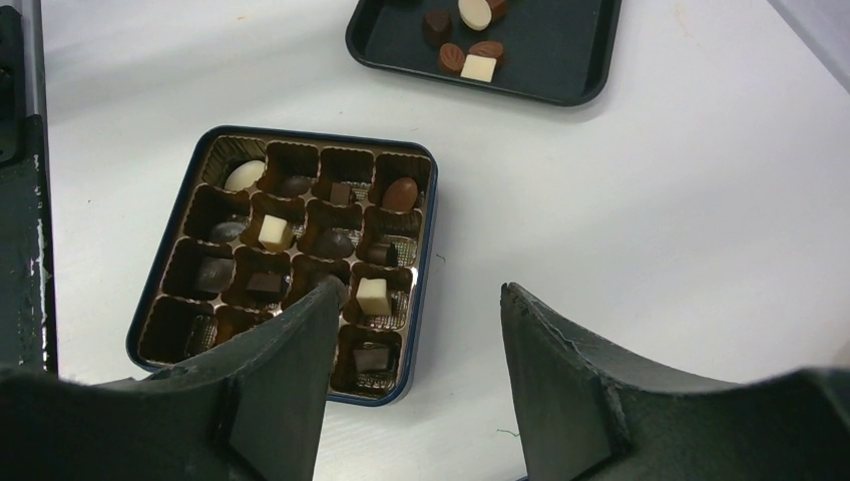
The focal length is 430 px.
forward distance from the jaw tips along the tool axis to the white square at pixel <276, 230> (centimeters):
13
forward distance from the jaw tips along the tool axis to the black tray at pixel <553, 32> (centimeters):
34
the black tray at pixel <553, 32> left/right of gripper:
right
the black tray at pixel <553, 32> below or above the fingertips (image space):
above
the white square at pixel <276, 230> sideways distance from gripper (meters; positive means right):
-0.11
